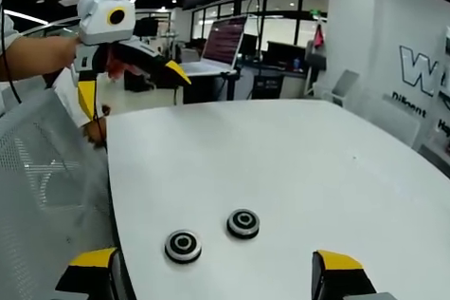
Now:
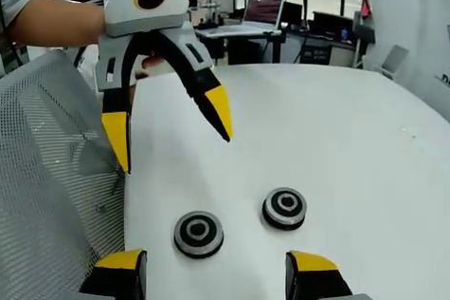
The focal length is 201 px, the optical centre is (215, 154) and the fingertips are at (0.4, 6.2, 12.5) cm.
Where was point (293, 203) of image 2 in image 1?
[249, 219]
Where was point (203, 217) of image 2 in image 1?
[186, 234]
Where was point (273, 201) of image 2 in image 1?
[234, 219]
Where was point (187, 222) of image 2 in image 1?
[174, 237]
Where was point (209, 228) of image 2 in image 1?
[191, 241]
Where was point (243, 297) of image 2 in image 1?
[221, 297]
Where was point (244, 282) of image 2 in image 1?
[220, 283]
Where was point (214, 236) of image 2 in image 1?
[195, 246]
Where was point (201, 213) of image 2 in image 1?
[184, 231]
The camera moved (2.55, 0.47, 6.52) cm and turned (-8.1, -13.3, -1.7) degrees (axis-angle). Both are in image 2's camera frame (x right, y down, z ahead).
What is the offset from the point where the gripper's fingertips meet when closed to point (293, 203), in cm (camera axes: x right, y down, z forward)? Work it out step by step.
In image 1: (249, 219)
Lens distortion: small
Without the rotation = (249, 219) rotated by (8.1, 13.3, 1.7) degrees = (296, 194)
Disparity in y = 194 - 203 = -9 px, too small to triangulate
Estimated depth ≈ 17.8 cm
Right of the camera ≈ 7.4 cm
Down from the camera ≈ 4.6 cm
Offset = (right, down, depth) - fingertips = (7.4, 4.6, 17.8) - (0.4, 6.2, 12.5) = (7.0, -1.6, 5.3) cm
Between the fingers? no
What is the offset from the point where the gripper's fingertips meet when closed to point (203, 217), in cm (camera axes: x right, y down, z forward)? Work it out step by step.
In image 1: (186, 234)
Lens distortion: too large to triangulate
Estimated depth ≈ 17.2 cm
Right of the camera ≈ -1.1 cm
Down from the camera ≈ 5.6 cm
Offset = (right, down, depth) - fingertips = (-1.1, 5.6, 17.2) - (0.4, 6.2, 12.5) = (-1.5, -0.6, 4.7) cm
Between the fingers? no
